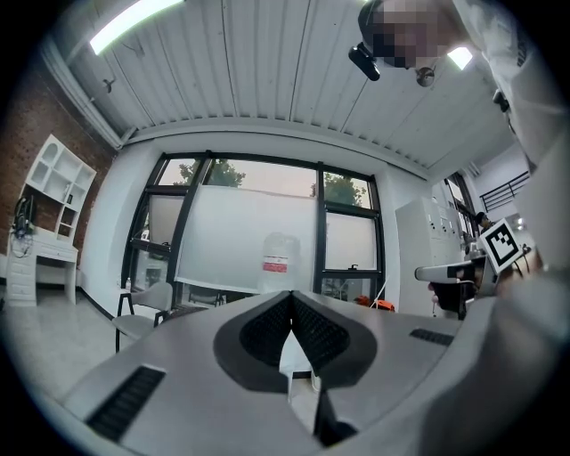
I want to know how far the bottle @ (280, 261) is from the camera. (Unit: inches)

Maybe 34.2 in.

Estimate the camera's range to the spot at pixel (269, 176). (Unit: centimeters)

Looks like 182.0 cm.

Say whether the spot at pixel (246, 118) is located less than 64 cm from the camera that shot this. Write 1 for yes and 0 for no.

0

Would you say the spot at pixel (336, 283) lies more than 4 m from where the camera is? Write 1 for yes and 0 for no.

0

